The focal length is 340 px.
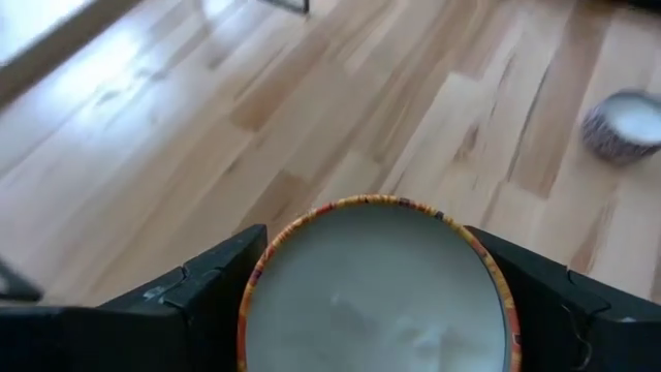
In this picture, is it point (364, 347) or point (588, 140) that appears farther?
point (588, 140)

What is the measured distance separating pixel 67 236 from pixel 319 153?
0.765 ft

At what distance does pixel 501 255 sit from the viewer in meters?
0.083

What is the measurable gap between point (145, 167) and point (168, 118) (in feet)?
0.195

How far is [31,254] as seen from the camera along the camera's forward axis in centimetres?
28.1

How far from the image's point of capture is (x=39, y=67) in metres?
0.376

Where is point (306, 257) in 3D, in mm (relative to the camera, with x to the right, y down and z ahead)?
(-6, 17, 81)

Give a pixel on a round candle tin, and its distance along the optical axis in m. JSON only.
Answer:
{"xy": [377, 284], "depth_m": 0.080}

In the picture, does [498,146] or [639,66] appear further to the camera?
[639,66]

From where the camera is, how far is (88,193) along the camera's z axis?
30.5cm

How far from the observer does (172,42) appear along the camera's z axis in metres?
0.391

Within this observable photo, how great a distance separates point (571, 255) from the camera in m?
0.272

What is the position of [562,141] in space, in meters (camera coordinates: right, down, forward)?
(0.224, -0.047, 0.323)

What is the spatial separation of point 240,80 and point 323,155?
134 mm

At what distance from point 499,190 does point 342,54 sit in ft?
0.730

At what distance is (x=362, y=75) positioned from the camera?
0.364 metres

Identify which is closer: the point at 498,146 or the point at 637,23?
the point at 498,146

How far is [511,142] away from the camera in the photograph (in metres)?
0.323
